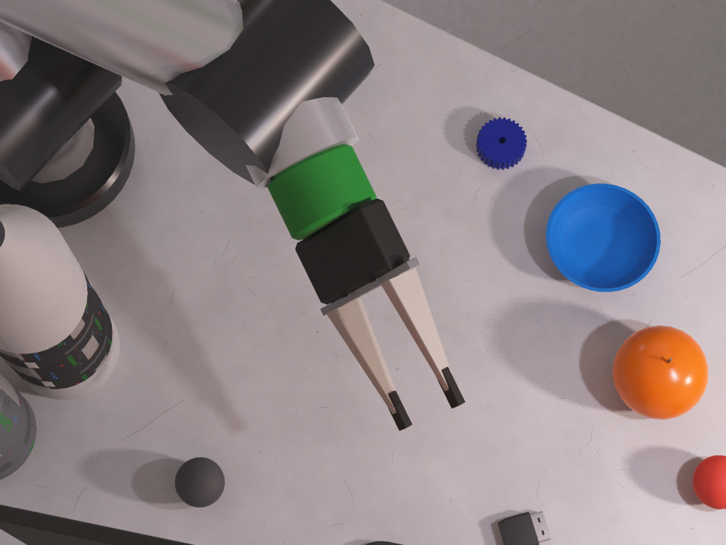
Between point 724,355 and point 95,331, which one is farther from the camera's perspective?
point 724,355

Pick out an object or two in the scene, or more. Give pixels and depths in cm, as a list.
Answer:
- gear [501, 143]: 131.2 cm
- ball [199, 482]: 120.4 cm

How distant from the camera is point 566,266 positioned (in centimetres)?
128.3

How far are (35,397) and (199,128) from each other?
293 millimetres

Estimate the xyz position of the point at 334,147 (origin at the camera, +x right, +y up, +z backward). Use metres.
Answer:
(-0.020, 0.090, -1.098)

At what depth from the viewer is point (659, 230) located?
1.278m

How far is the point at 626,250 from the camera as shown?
1.296 m

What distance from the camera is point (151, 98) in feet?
4.408

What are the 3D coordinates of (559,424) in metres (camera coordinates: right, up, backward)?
(0.161, -0.124, -1.256)

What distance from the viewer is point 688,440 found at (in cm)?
125.2

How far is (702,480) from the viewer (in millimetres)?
1207

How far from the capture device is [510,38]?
2.154 m

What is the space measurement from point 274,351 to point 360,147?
0.641ft

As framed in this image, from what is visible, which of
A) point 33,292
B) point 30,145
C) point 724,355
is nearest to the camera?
point 33,292

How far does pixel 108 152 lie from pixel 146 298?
0.127 meters

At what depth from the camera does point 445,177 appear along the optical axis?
1.321 metres

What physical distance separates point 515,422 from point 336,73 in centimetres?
34.3

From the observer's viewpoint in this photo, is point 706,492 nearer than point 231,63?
No
